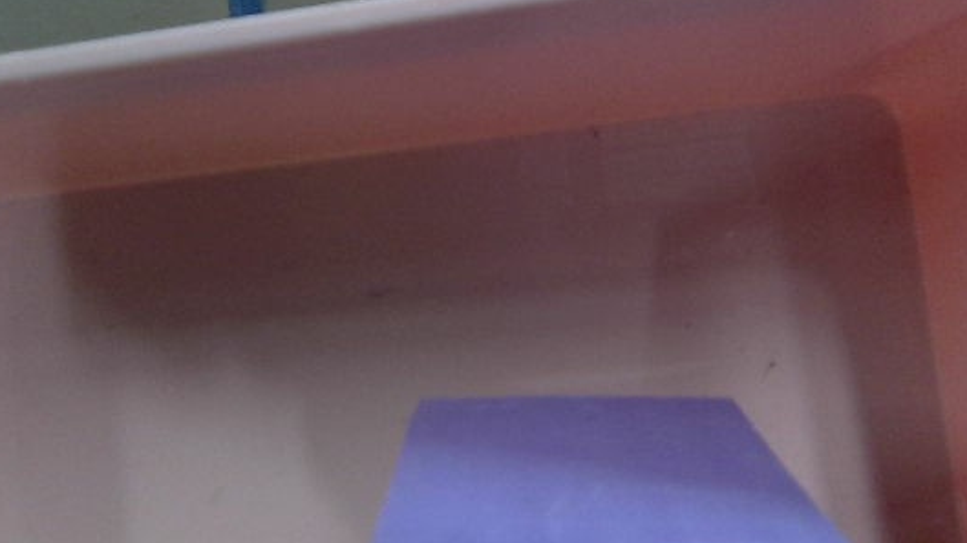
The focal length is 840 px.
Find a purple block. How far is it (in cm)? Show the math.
Location: (536, 492)
Edges: (390, 493), (805, 493)
Size in the image = 805 - 390 = 415 px
Physical size ≈ 6.6 cm
Depth = focal length × physical size / size in the image = 840 × 6.6 / 415 = 13.4 cm
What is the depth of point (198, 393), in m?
0.217
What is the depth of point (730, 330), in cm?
20.2
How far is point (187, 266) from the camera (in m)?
0.221
